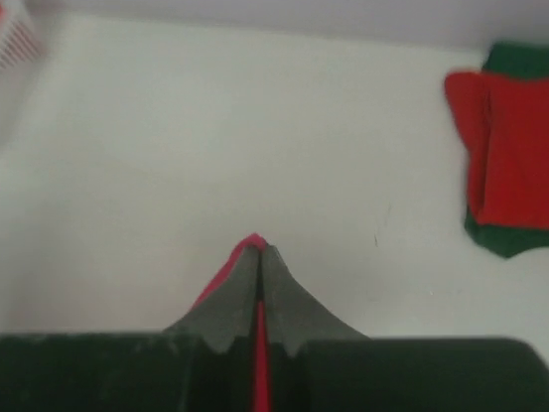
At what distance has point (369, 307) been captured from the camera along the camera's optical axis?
45.3 cm

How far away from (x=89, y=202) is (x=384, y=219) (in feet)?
1.335

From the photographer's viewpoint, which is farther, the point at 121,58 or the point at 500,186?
the point at 121,58

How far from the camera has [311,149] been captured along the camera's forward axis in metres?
0.527

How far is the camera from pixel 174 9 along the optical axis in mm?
610

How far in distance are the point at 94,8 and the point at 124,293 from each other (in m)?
0.493

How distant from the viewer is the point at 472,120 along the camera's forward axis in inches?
19.02

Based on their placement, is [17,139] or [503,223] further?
[17,139]

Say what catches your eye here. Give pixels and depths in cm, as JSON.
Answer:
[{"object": "folded red t-shirt", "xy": [526, 150], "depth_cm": 44.7}]

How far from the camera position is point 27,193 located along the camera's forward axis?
0.566 meters

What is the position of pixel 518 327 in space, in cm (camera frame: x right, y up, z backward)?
(26.7, -13.2, -42.6)

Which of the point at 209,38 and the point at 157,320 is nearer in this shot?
the point at 157,320

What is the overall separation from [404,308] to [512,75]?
32.5 centimetres

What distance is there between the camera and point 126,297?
49.5cm

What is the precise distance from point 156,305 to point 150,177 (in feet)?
0.588

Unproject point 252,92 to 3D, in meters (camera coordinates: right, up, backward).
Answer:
(-0.032, 0.166, -0.568)

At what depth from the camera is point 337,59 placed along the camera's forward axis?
565mm

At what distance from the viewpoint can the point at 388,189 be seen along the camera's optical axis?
19.49 inches
